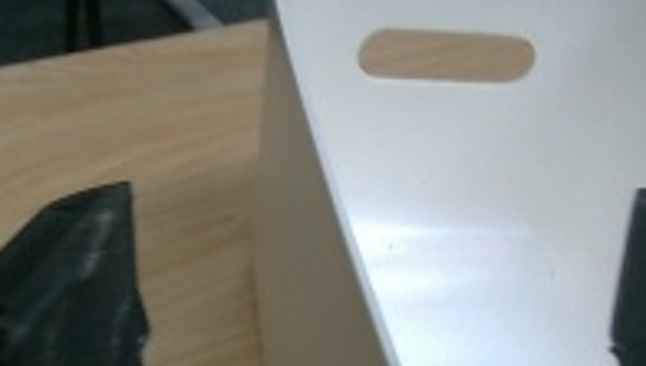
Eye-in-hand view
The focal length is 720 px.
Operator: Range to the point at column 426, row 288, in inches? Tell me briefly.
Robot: Estimated at 13.3 inches.
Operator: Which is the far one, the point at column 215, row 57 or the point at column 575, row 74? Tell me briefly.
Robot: The point at column 215, row 57.
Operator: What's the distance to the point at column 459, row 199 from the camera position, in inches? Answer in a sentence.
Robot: I'd say 14.6 inches.
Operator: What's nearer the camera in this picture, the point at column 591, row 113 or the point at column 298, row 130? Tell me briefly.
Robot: the point at column 298, row 130
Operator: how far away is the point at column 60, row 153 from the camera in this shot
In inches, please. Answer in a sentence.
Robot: I'd estimate 15.5 inches.
